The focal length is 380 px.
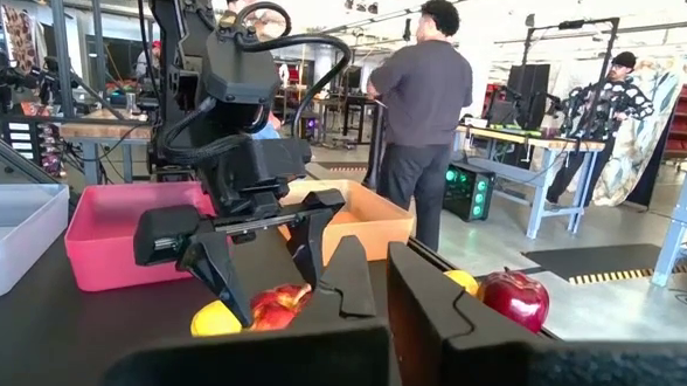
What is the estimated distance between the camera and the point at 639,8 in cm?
425.5

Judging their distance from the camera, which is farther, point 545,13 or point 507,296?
point 545,13

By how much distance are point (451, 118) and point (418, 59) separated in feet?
1.114

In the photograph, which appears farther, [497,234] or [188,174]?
[497,234]

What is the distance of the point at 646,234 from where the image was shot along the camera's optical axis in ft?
11.792

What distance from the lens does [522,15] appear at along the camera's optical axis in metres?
4.613

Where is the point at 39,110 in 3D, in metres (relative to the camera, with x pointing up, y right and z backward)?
(0.492, -1.817, -2.266)

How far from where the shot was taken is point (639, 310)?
223.3 centimetres

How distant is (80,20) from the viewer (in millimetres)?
3725

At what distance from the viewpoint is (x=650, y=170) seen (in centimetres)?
414.7

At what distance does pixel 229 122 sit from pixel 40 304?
0.978ft

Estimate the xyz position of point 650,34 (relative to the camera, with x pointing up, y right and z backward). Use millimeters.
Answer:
(1767, 3427, -4203)

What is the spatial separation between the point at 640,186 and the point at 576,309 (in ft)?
9.624

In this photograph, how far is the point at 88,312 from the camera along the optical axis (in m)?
0.400

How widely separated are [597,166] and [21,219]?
13.927 ft

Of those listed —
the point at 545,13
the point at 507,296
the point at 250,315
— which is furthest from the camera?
the point at 545,13

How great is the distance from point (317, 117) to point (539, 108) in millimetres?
2911

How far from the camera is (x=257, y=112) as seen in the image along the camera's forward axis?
329 millimetres

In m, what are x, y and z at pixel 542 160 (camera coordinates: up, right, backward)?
(0.293, 1.819, -3.445)

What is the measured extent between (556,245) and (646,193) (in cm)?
193.2

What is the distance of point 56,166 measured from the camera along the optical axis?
2.290 meters

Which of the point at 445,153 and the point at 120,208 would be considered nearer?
the point at 120,208

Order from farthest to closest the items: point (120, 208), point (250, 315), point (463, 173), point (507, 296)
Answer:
1. point (463, 173)
2. point (120, 208)
3. point (507, 296)
4. point (250, 315)
